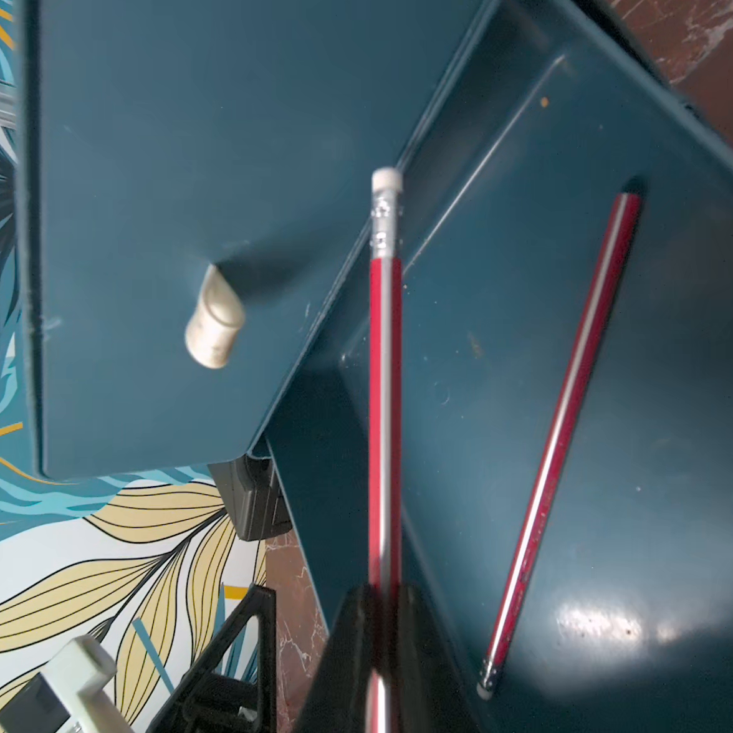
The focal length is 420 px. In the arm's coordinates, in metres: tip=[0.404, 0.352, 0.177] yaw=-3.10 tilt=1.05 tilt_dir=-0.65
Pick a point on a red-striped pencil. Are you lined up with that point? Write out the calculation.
Red-striped pencil: at (626, 209)
Spot straight below the gripper: (583, 546)
Offset right in the image ~ 0.026 m
Offset up in the image ~ 0.100 m
Image right, in the arm's axes = (cos(yaw), sin(yaw)) = (cos(-3.10), sin(-3.10)) = (-0.999, -0.042)
Image up, in the arm's axes = (-sin(yaw), cos(yaw)) = (0.042, -0.999)
Move = offset right * image right + offset up * image up = 0.026 * (-0.999, -0.042) + 0.100 * (0.042, -0.999) = (-0.022, -0.101) m
Target = tip + move = (0.404, 0.352) + (-0.022, -0.101) = (0.382, 0.251) m
Distance to move = sqrt((-0.022)**2 + (-0.101)**2) = 0.103 m
Lined up (within 0.02 m)? 0.103 >= 0.02, so no
